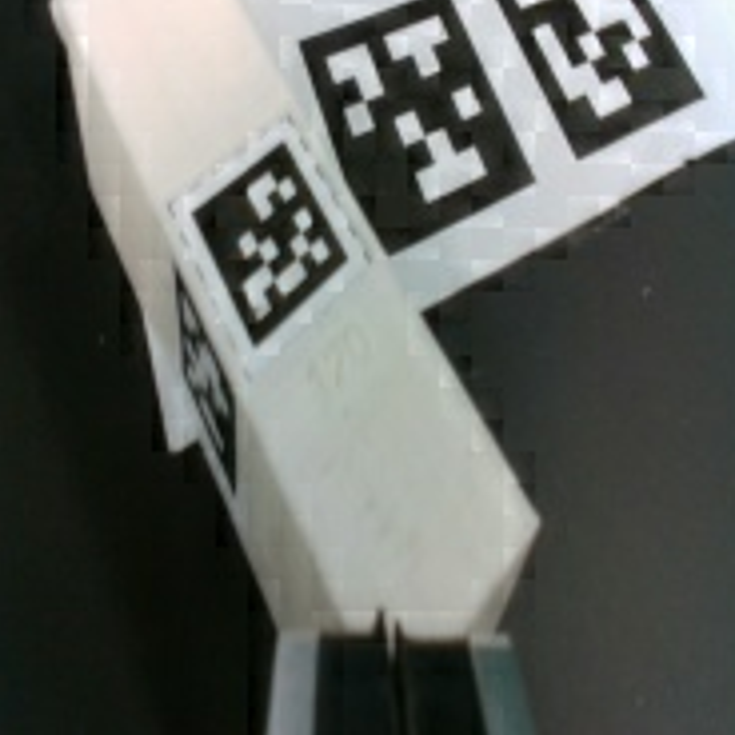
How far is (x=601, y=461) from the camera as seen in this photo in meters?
0.14

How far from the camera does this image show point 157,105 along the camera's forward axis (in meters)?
0.12

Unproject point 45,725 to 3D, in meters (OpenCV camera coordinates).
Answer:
(-0.054, 0.034, 0.105)

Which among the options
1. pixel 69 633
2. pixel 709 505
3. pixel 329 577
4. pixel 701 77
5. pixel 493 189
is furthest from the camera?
pixel 701 77

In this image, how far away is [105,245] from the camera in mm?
140

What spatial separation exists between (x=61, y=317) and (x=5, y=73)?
0.05 m

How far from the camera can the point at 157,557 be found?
0.12 meters

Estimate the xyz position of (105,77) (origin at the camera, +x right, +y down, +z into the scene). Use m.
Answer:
(-0.049, -0.031, 0.117)

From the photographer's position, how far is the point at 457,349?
143 mm

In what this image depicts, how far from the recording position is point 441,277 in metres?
0.15

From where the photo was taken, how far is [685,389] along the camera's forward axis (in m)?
0.15

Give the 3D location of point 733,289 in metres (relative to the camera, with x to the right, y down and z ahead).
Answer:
(0.091, -0.011, 0.161)

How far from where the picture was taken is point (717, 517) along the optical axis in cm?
13.7

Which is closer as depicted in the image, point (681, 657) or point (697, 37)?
point (681, 657)

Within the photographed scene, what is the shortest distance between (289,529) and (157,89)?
56 millimetres

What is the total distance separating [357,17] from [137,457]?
95mm

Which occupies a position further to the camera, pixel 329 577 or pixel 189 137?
pixel 189 137

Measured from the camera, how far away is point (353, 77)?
0.554 feet

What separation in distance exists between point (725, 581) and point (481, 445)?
0.219ft

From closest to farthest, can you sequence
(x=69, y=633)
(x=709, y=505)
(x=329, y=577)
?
1. (x=329, y=577)
2. (x=69, y=633)
3. (x=709, y=505)

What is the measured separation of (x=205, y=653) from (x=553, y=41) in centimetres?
13.7
